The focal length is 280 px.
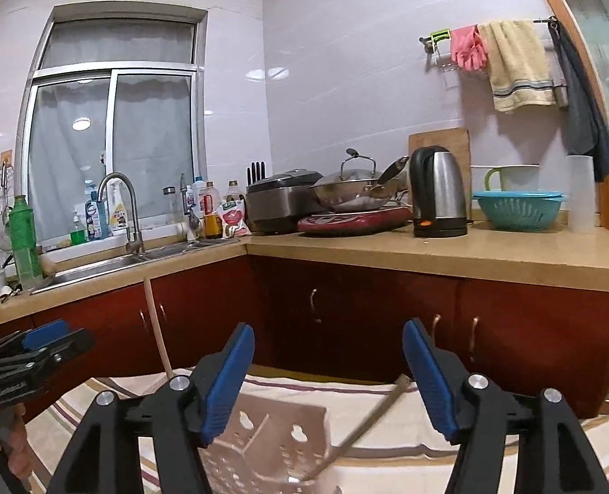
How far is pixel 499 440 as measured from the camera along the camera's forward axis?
0.04 metres

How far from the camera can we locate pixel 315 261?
707 mm

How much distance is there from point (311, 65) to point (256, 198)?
2.902 feet

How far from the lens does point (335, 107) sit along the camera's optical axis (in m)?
1.26

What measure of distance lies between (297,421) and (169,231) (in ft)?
4.22

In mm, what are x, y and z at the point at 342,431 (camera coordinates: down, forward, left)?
(256, 322, -48)

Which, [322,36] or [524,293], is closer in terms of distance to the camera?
[524,293]

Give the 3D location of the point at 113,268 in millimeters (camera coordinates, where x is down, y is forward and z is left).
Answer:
(62, 761, 634)

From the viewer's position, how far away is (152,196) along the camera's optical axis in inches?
54.00

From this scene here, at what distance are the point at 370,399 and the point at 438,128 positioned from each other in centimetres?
97.0

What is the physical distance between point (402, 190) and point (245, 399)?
36.07 inches

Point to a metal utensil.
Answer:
[366,423]

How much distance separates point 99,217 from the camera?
3.396ft

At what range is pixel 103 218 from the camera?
41.70 inches

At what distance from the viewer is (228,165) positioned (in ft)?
4.94

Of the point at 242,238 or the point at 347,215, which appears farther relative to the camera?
the point at 242,238

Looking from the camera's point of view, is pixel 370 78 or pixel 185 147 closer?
pixel 370 78

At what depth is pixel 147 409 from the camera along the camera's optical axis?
0.219ft
